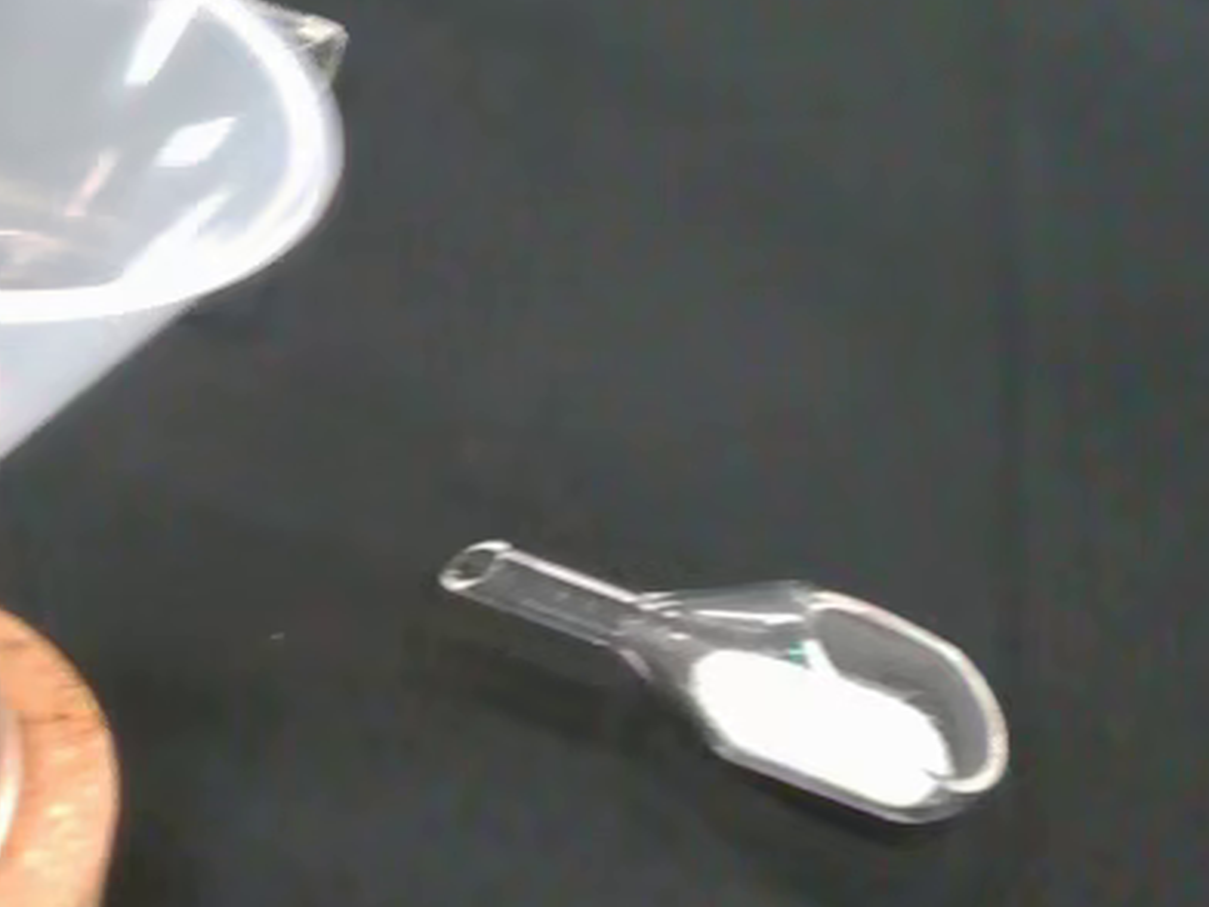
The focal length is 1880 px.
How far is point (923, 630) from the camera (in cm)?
38.2
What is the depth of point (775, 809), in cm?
34.5
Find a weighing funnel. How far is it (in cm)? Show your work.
Location: (794, 686)
Edges: (461, 555), (1006, 762)
Size in pixels = √((1006 - 461)² + (762 - 555)²) = 583 px
True size ≈ 10.7 cm
Depth = focal length · true size / size in pixels = 1880 · 10.7 / 583 = 34.5 cm
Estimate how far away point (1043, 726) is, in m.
0.373
